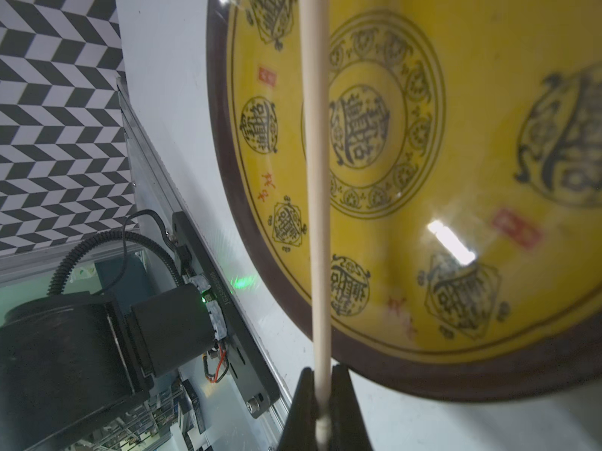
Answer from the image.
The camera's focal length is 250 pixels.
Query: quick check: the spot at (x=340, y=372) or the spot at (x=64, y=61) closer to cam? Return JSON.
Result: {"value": "spot at (x=340, y=372)"}
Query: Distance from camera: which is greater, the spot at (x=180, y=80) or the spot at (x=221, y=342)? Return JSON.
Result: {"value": "spot at (x=221, y=342)"}
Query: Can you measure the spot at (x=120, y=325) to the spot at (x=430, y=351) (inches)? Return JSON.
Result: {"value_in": 8.3}
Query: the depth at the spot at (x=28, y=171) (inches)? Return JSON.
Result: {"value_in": 13.5}
